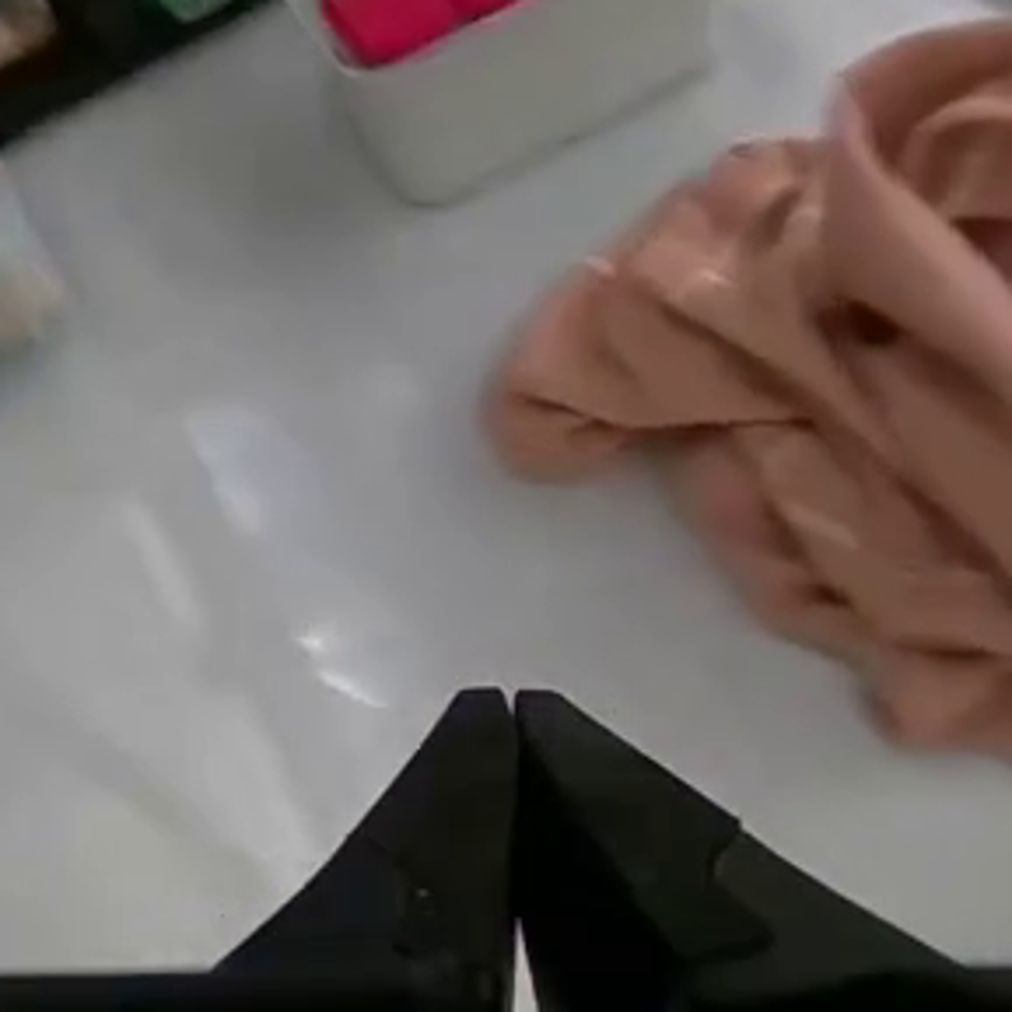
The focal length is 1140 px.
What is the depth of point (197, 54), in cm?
69.0
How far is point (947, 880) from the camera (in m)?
0.335
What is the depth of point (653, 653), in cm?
39.8
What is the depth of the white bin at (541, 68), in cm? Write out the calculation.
Real size ≈ 18.1 cm
Edges: (333, 78), (707, 21)
Size in the image = sqrt((707 - 333)^2 + (78 - 21)^2) = 378 px
Distance from the camera = focal length * real size / size in the image = 1140 * 18.1 / 378 = 54.6 cm
